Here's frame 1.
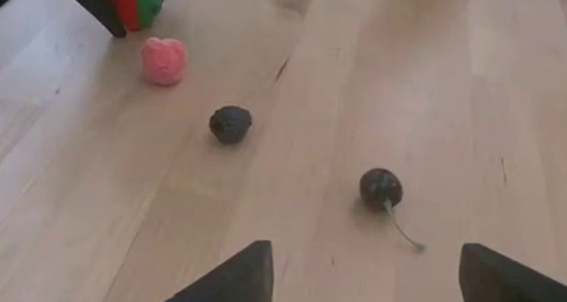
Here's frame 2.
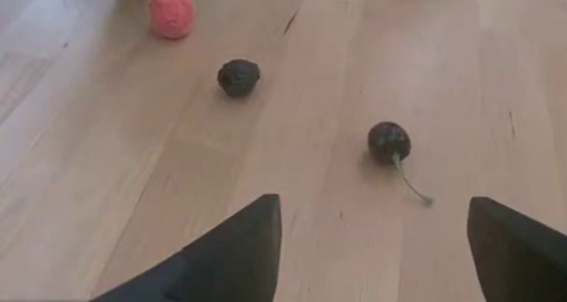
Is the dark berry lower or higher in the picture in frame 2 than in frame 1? Higher
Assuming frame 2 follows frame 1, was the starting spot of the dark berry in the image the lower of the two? Yes
